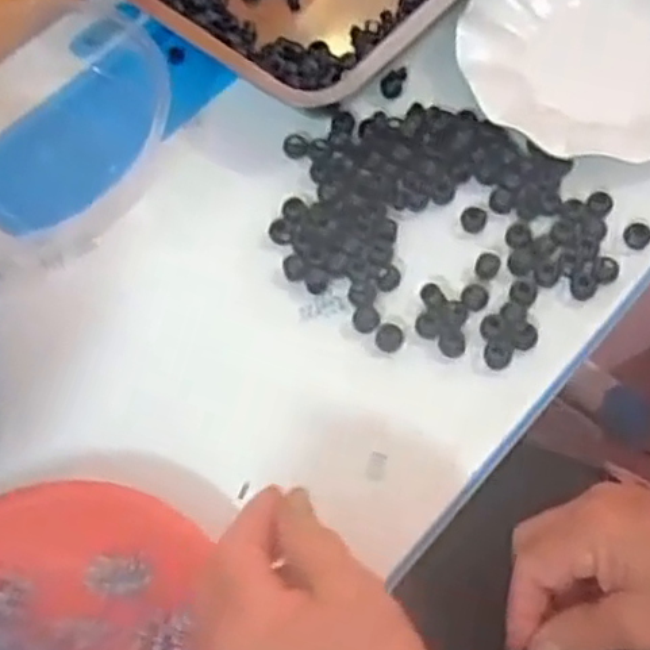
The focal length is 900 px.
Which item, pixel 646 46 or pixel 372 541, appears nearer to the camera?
pixel 372 541

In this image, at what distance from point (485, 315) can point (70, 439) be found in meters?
0.24

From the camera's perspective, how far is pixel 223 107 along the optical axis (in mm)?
587

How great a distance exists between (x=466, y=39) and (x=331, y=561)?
0.35m

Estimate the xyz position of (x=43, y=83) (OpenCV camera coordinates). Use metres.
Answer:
(-0.192, -0.166, 0.628)

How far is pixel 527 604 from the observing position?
431 mm

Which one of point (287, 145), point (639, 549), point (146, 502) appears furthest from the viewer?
point (287, 145)

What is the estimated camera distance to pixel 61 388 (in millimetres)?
516

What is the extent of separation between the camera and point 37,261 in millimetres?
561

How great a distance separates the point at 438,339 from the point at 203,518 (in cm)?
15.8

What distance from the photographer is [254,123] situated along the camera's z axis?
22.74 inches

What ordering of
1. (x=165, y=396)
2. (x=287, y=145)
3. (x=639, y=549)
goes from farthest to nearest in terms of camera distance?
1. (x=287, y=145)
2. (x=165, y=396)
3. (x=639, y=549)

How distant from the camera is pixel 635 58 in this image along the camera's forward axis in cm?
56.4

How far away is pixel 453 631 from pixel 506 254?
21.4cm

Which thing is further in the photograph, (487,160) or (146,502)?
(487,160)

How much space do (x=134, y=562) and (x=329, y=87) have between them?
0.29 meters

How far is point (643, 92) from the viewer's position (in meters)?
0.55

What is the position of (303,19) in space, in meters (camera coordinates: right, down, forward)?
(-0.014, -0.211, 0.616)

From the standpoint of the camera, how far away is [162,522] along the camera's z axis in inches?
17.76

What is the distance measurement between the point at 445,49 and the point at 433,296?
173mm

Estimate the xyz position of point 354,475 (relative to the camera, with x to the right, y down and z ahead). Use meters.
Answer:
(0.016, 0.079, 0.479)

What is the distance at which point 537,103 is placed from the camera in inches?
21.85

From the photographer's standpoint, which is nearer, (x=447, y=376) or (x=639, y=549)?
(x=639, y=549)
